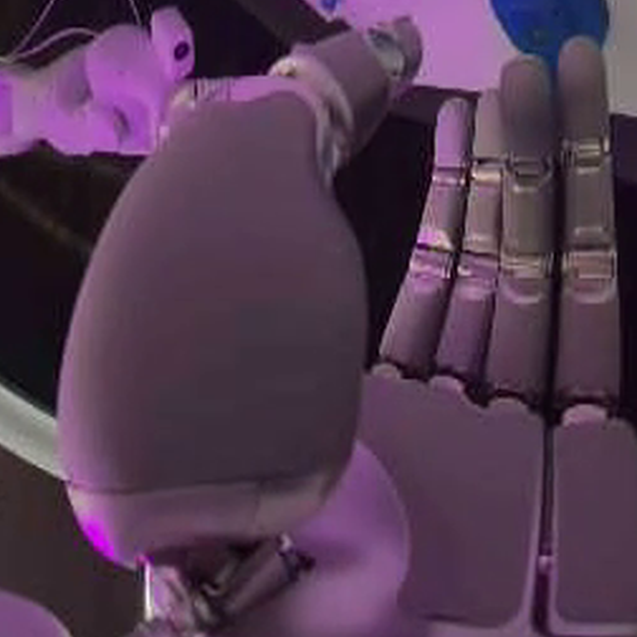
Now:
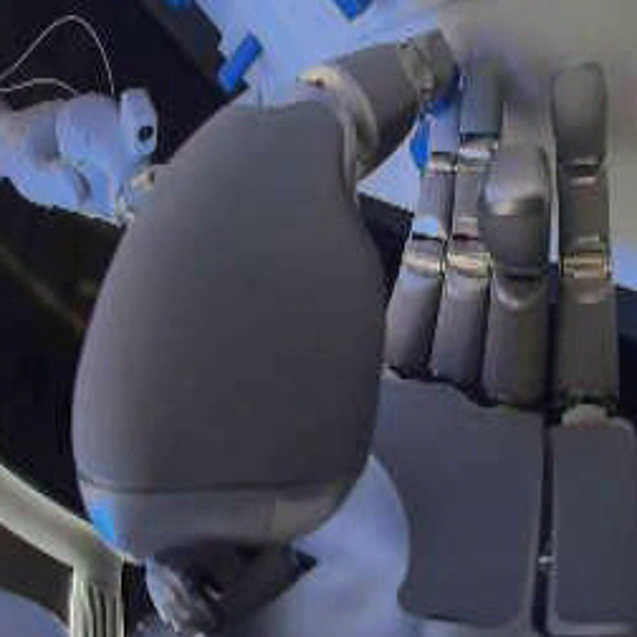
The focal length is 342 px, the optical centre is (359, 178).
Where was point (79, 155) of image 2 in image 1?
[113, 91]
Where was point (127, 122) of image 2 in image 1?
[160, 42]
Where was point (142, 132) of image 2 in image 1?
[178, 50]
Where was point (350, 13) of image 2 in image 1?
out of view
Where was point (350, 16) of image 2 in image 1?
out of view
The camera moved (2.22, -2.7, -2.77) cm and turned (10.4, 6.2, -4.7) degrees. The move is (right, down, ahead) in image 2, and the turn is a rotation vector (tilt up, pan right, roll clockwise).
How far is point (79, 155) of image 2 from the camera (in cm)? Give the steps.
Same point in image 1: (113, 91)
Lens distortion: too large to triangulate
Estimated depth ≈ 29.1 cm
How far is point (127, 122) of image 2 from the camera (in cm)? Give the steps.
Same point in image 1: (160, 42)
Lens distortion: too large to triangulate
Estimated depth ≈ 31.3 cm
